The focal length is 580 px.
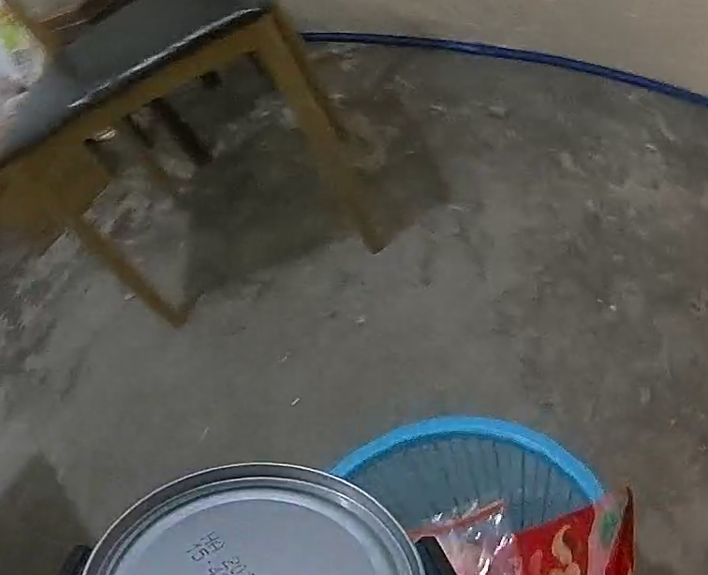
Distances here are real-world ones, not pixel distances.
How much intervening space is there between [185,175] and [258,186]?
0.748 ft

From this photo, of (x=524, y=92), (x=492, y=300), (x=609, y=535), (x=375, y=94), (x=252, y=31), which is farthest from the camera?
(x=375, y=94)

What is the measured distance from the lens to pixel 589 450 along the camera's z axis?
0.56 meters

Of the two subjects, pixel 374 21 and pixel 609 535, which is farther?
pixel 374 21

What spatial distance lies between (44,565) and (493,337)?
71.4cm

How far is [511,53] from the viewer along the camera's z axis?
1045mm

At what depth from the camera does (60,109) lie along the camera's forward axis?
600mm

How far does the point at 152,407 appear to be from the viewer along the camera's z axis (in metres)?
0.81

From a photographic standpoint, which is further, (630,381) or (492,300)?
(492,300)

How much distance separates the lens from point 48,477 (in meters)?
0.80

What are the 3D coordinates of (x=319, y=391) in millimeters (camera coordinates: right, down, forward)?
(-43, 133, 727)

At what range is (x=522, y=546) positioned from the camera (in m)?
0.36

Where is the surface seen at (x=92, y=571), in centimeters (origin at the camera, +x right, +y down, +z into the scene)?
(-4.8, 5.2, 8.9)

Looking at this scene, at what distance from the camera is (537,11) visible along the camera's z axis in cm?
93.1

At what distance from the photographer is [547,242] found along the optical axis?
75.4cm

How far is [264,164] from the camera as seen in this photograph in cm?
110.5

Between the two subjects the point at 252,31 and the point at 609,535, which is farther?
the point at 252,31

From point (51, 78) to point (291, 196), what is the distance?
1.489ft

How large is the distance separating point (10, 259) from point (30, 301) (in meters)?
0.26

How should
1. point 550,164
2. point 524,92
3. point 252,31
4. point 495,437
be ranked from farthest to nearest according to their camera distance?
point 524,92 → point 550,164 → point 252,31 → point 495,437

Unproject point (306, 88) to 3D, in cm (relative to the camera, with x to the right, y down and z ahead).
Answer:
(-4.7, -23.5, 65.0)

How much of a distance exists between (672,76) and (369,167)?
56.8 centimetres

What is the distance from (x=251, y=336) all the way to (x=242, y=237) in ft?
0.75
